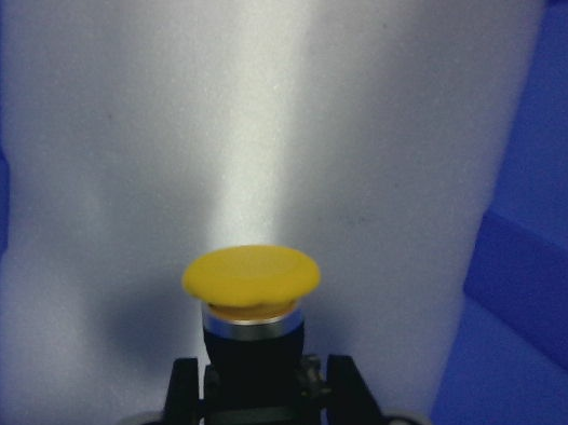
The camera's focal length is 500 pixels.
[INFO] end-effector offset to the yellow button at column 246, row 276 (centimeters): left: 1 / up: 4 / back: 1
